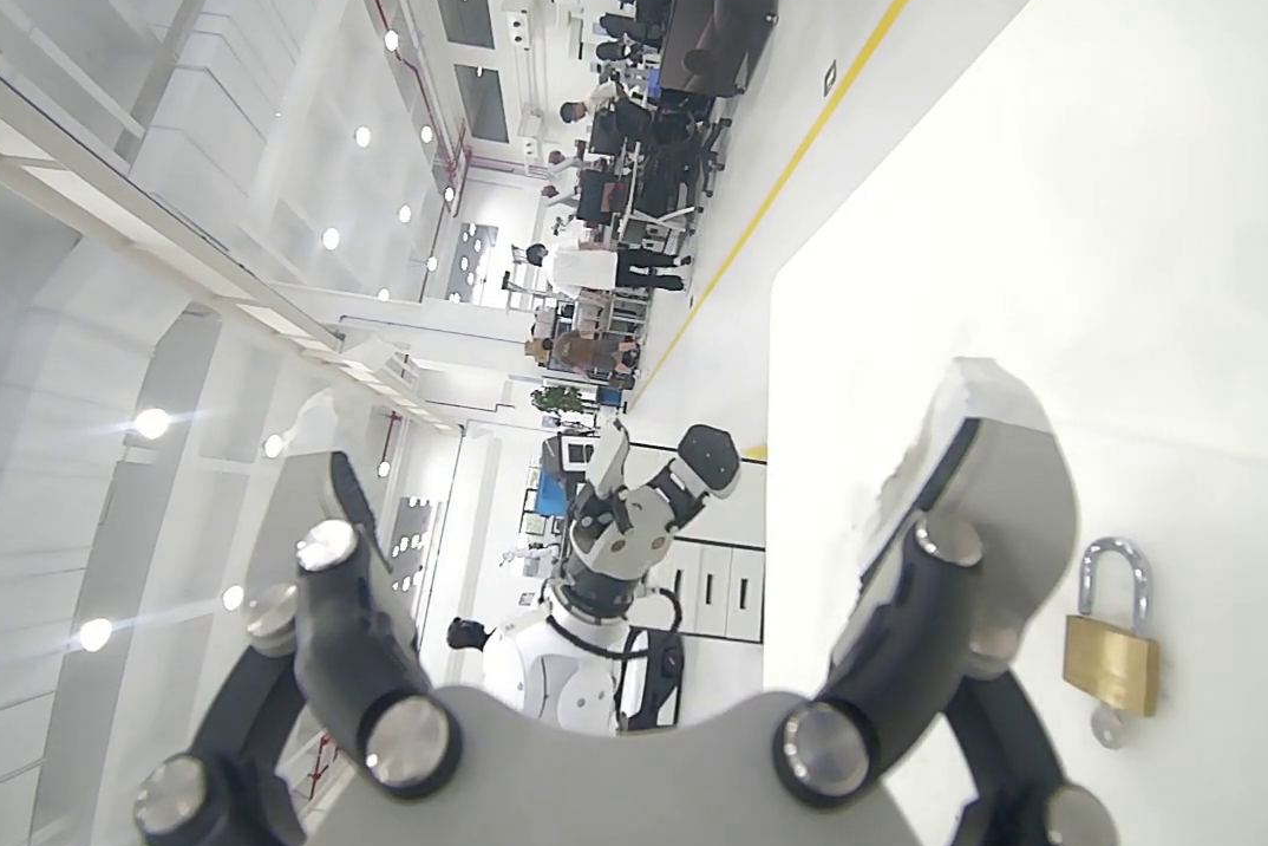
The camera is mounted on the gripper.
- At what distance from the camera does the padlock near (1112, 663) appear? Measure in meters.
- 0.252 meters.
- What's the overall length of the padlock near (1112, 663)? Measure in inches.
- 3.1 inches.
